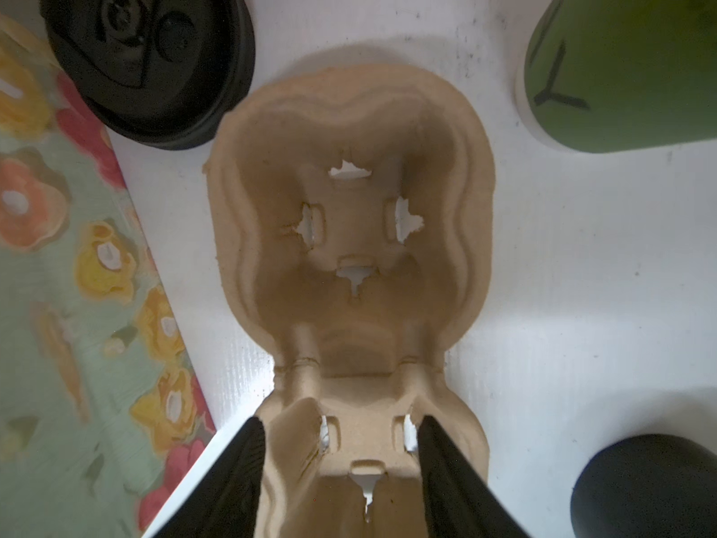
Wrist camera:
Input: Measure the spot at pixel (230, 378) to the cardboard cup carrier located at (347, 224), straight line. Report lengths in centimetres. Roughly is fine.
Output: 11 centimetres.
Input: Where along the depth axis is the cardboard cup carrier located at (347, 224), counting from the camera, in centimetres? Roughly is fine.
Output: 15 centimetres.
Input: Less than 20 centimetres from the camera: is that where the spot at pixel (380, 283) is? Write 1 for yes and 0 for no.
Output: 1
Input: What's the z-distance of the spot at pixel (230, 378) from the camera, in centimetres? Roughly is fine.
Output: 17 centimetres.
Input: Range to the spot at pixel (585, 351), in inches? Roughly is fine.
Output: 6 inches.
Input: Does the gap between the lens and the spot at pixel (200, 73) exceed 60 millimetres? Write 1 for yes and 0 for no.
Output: 1
